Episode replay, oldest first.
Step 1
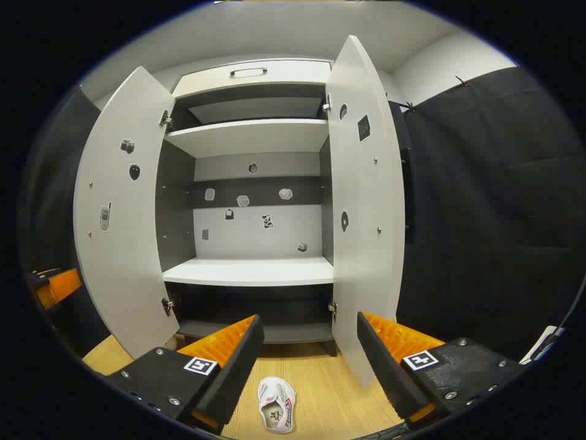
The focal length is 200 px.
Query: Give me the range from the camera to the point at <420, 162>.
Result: Close to 101.2 cm.
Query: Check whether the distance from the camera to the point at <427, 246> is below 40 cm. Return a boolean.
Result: false
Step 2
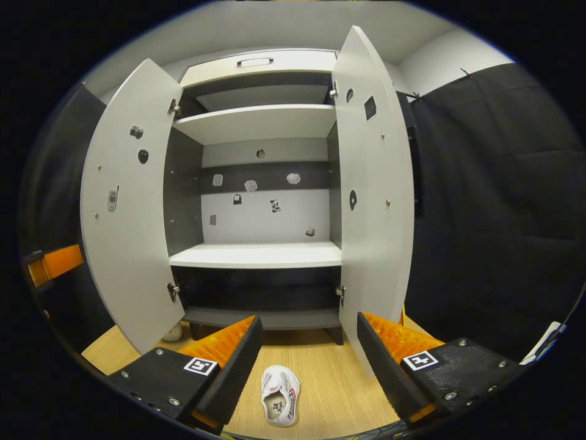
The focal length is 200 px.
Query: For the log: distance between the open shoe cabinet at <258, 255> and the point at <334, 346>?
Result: I get 39.7 cm.
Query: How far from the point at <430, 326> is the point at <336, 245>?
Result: 98.5 cm
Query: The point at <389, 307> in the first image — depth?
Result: I'd estimate 18.9 cm.
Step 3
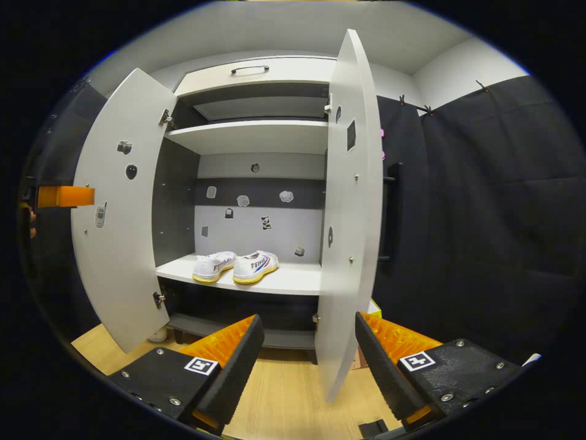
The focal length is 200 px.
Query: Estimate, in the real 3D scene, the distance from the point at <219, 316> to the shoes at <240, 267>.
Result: About 27.8 cm apart.
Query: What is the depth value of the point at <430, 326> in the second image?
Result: Roughly 79.6 cm.
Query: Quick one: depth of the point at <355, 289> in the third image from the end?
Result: The point at <355, 289> in the third image from the end sits about 30.3 cm away.
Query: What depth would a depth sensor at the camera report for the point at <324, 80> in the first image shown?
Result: It's 43.7 cm away.
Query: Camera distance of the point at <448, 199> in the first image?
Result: I'd estimate 82.1 cm.
